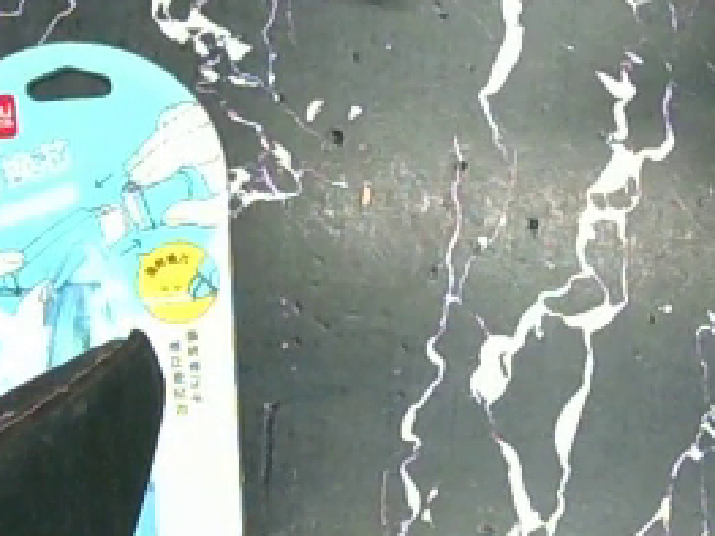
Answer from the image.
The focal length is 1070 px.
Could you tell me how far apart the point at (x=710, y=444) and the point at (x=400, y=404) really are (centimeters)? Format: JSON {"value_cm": 9.7}
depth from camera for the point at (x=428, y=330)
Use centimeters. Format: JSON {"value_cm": 31.3}
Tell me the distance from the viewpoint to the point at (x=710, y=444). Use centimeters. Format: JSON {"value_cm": 31.9}
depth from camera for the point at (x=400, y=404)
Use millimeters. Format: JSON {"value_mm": 311}
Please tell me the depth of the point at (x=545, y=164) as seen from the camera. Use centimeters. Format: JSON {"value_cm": 31.8}
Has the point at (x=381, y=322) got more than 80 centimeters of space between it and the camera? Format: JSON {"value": false}
